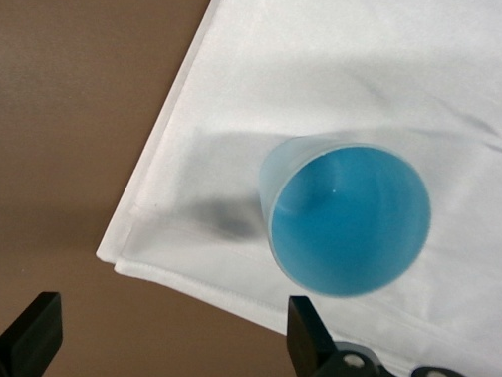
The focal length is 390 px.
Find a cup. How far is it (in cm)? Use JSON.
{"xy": [346, 204], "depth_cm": 24.4}
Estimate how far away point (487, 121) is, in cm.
25.3
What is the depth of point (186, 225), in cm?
26.2
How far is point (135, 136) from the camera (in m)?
0.252
